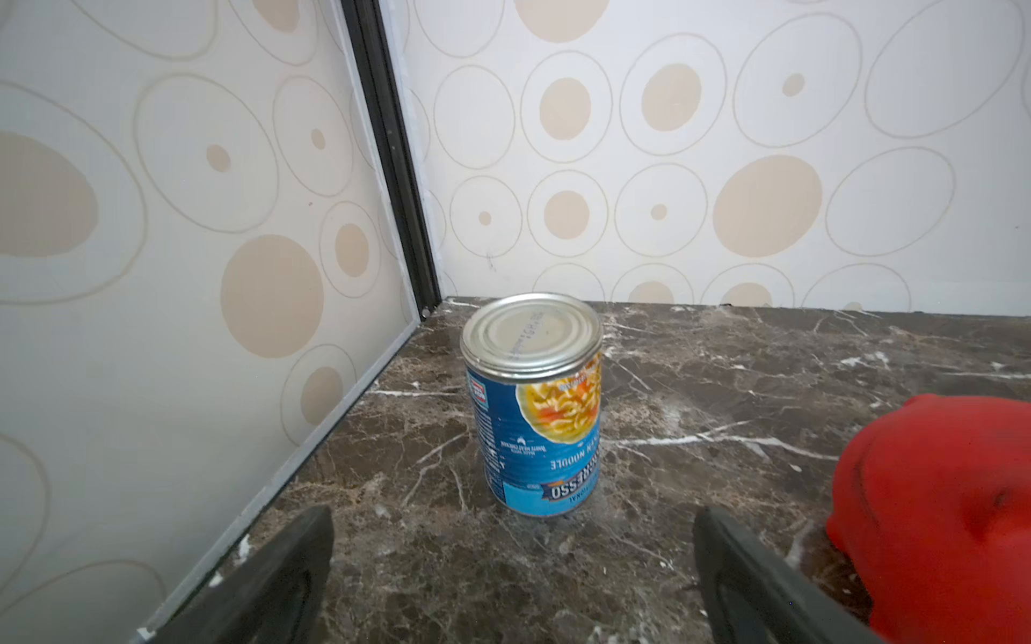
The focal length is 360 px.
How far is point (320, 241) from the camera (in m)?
0.383
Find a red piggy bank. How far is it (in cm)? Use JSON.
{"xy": [929, 521], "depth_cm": 12.9}
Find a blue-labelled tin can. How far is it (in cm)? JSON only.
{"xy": [531, 338], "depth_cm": 20.7}
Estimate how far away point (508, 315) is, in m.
0.232
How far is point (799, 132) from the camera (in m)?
0.372
